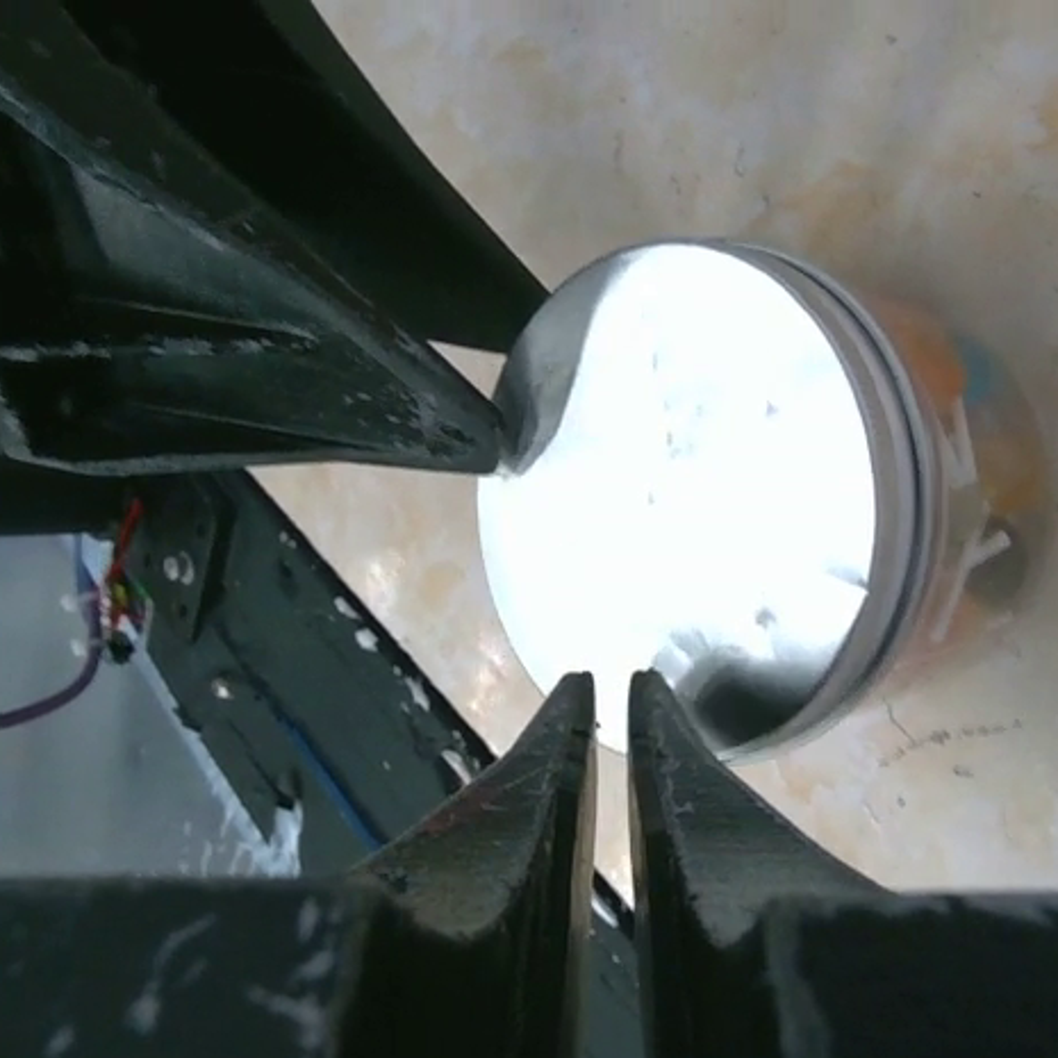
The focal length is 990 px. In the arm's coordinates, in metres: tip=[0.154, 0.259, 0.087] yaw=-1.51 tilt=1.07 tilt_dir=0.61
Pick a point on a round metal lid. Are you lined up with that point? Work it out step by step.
Round metal lid: pixel (676, 510)
Going straight down, the gripper lands at: (871, 645)
Gap right in the image ~ 0.005 m (measured in the arm's xy plane; from this camera angle, the point appears left of the landing spot)
Gap up in the image ~ 0.027 m
Image right, in the arm's axes = (cos(yaw), sin(yaw)) = (cos(-1.51), sin(-1.51)) = (0.061, -0.998)
Image up, in the arm's axes = (-sin(yaw), cos(yaw)) = (0.998, 0.061)
Move = gap right * image right + gap up * image up = 0.005 * (0.061, -0.998) + 0.027 * (0.998, 0.061) = (0.027, -0.003) m
New position = tip + move = (0.154, 0.259) + (0.027, -0.003) = (0.181, 0.256) m
Length of the move = sqrt(0.027**2 + (-0.003)**2) = 0.027 m
Lined up (within 0.02 m)? 0.027 >= 0.02, so no
